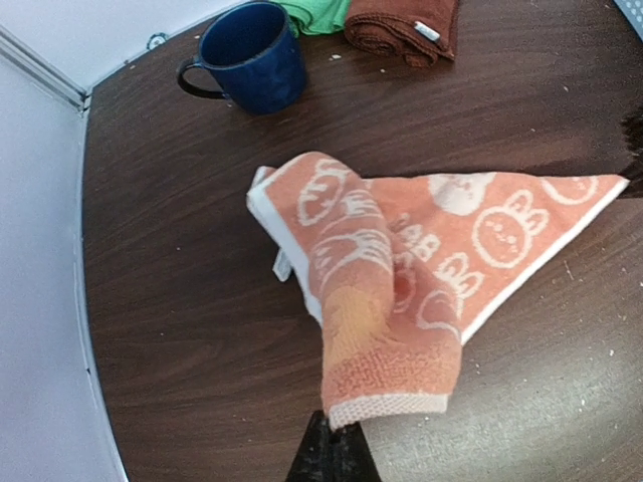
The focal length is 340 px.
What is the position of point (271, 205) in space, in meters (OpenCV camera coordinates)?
(-0.043, -0.034, 0.248)

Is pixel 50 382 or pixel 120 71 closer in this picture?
pixel 50 382

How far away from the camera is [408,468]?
0.769ft

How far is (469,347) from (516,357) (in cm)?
4.3

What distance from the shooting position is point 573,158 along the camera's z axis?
257mm

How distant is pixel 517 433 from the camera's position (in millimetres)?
223

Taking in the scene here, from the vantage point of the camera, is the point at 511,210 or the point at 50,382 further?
the point at 50,382

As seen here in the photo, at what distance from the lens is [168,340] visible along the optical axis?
0.970ft

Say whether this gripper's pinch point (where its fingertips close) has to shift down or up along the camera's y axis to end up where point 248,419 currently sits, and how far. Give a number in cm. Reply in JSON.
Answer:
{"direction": "down", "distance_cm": 9.5}

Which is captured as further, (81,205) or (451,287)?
(81,205)

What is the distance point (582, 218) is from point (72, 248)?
1.982ft

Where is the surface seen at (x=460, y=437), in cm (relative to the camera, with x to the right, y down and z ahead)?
(10.6, 15.1, 23.2)

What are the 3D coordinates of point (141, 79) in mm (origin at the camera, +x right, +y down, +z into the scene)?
(-266, -241, 384)

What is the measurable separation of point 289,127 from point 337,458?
303mm

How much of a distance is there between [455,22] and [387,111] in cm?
15.6

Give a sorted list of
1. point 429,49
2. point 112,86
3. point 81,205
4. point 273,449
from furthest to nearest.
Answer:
point 112,86 → point 81,205 → point 429,49 → point 273,449

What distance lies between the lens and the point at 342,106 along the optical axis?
310 millimetres

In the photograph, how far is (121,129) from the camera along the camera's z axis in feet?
1.213

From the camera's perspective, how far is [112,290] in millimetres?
321

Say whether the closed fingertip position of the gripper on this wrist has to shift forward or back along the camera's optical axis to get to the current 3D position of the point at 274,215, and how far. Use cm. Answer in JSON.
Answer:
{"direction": "forward", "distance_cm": 15.3}

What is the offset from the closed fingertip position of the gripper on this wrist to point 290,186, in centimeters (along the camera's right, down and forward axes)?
(-3.1, -10.2, 15.7)

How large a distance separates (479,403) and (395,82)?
0.303 meters

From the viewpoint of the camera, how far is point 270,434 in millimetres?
261

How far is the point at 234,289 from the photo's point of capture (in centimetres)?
29.3

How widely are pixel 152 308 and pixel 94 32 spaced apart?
16.96 inches

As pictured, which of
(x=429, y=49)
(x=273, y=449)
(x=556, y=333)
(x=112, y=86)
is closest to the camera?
(x=556, y=333)

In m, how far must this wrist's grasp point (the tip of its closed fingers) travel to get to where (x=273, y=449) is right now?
0.209
